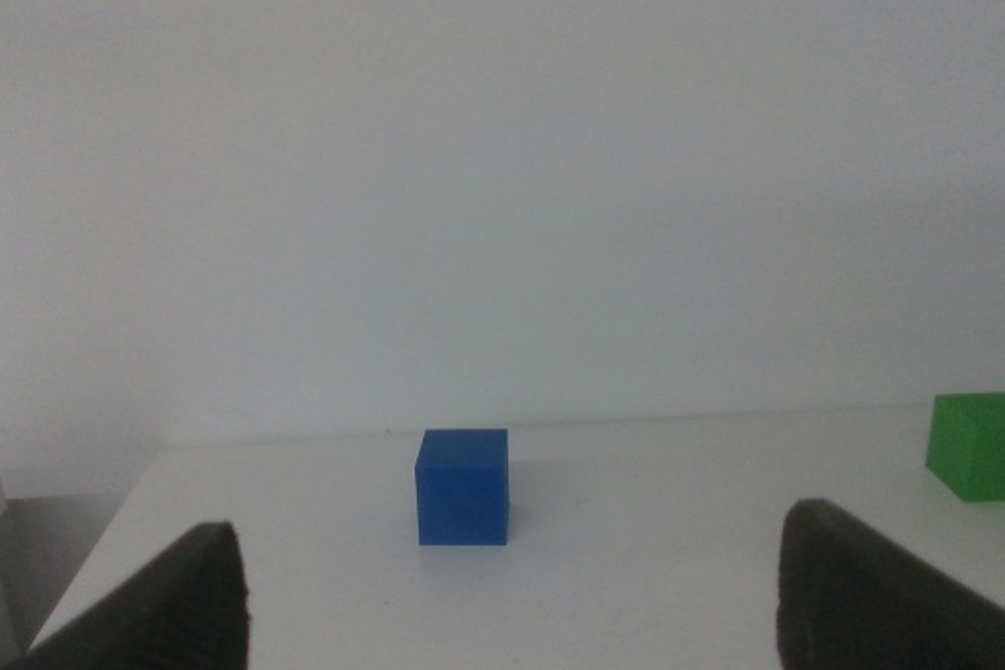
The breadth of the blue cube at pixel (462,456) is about 5.1 cm.
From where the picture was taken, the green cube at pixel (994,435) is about 52.5 cm away.
